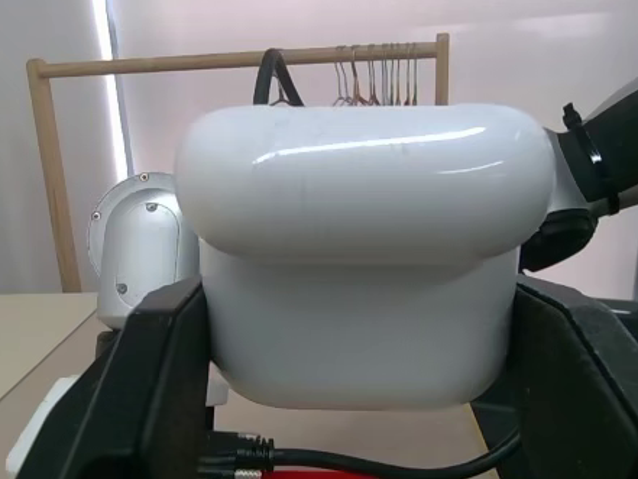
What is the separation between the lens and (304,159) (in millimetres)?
75

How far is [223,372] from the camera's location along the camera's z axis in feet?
0.317

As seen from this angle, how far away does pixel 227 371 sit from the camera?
95 mm

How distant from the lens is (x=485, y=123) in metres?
0.077

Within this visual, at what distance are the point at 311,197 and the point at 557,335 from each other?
0.039 meters

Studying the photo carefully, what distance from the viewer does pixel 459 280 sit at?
0.086 m

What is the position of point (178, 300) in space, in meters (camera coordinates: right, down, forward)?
(-0.022, 0.009, 0.086)

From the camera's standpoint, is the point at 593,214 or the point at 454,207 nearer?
the point at 454,207

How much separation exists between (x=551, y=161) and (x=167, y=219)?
194mm

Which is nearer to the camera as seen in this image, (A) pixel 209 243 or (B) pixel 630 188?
(A) pixel 209 243

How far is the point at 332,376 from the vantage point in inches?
3.63

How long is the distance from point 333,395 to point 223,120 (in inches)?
1.87

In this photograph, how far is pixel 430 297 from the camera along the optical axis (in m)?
0.087

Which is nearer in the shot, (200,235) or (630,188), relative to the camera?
(200,235)

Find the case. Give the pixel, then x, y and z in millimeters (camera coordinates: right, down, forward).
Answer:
(363, 264), at (7, 4, 84)

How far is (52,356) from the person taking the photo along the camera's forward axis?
0.544m

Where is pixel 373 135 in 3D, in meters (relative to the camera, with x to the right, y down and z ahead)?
(0.007, -0.014, 0.076)

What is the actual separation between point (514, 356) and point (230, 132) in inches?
2.26
